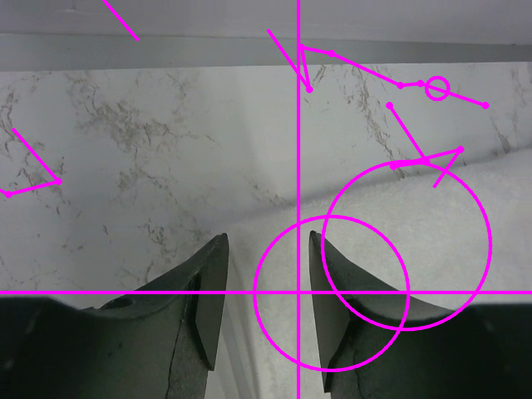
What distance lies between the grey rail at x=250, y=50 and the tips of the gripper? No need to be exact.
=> 12 cm
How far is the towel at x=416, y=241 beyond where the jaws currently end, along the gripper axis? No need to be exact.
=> 4 cm
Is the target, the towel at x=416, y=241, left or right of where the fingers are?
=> Right
